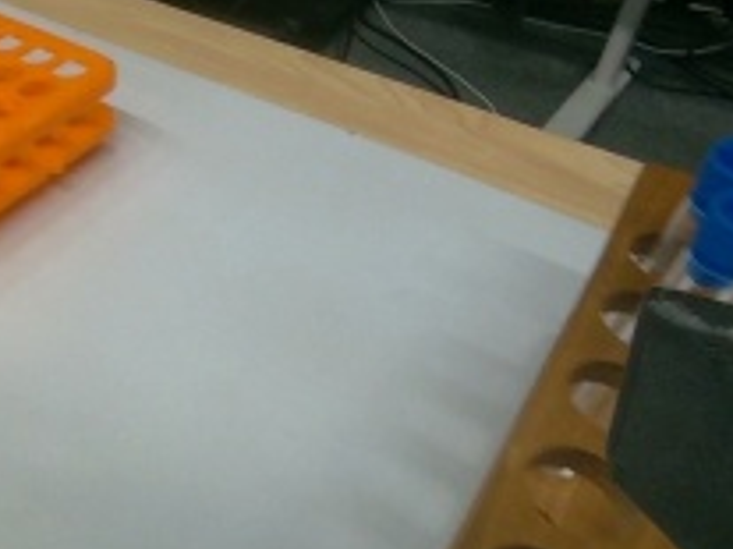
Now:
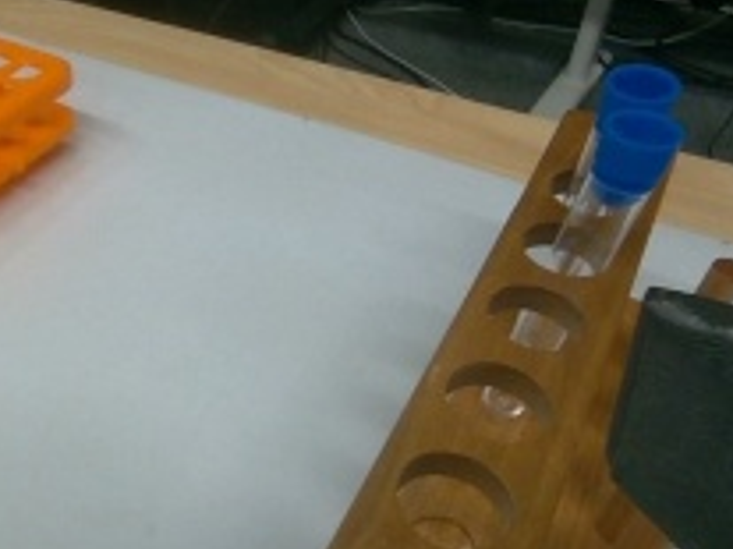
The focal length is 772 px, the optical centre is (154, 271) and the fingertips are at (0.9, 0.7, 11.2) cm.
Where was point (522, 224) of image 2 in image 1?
[601, 290]
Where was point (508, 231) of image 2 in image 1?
[587, 298]
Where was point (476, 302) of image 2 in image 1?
[554, 375]
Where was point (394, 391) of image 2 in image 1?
[440, 433]
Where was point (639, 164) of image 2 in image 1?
out of view
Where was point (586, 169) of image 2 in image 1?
[680, 242]
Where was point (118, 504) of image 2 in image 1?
[155, 528]
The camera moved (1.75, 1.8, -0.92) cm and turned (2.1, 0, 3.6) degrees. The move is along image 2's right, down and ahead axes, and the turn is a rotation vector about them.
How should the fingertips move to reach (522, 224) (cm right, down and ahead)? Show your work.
In image 1: (601, 290)
Lens distortion: small
Without the rotation = (601, 290) rotated by (-2.1, 0, -3.6) degrees = (603, 290)
Shift in x = 603 - 522 = 81 px
Pixels from centre = 603 - 154 = 449 px
Depth = (focal length * move right - pixels from centre * move ahead) / shift = (772 * 1.75 - 449 * (-0.92)) / 81 = (1351 - (-413.08)) / 81 = 1764.08 / 81 = 21.8 cm
Right of the camera = (x - centre x) * depth / focal length = (522 - 154) * 21.8 / 772 = 10.4 cm
Down from the camera = (y - centre y) * depth / focal length = (224 - 271) * 21.8 / 772 = -1.3 cm
From the fingertips = (right, down, depth) - fingertips = (10.4, -1.3, 21.8) - (0.9, 0.7, 11.2) = (9.5, -2.0, 10.6) cm
Between the fingers? no
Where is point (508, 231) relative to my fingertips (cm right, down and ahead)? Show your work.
In image 1: (587, 298)
Lens distortion: small
Without the rotation = (587, 298) rotated by (-2.1, 0, -3.6) degrees = (589, 299)
Shift in x = 589 - 508 = 81 px
Pixels from centre = 589 - 154 = 435 px
Depth = (focal length * move right - pixels from centre * move ahead) / shift = (772 * 1.75 - 435 * (-0.92)) / 81 = (1351 - (-400.2)) / 81 = 1751.2 / 81 = 21.6 cm
Right of the camera = (x - centre x) * depth / focal length = (508 - 154) * 21.6 / 772 = 9.9 cm
Down from the camera = (y - centre y) * depth / focal length = (231 - 271) * 21.6 / 772 = -1.1 cm
From the fingertips = (right, down, depth) - fingertips = (9.9, -1.1, 21.6) - (0.9, 0.7, 11.2) = (9.0, -1.8, 10.4) cm
Between the fingers? no
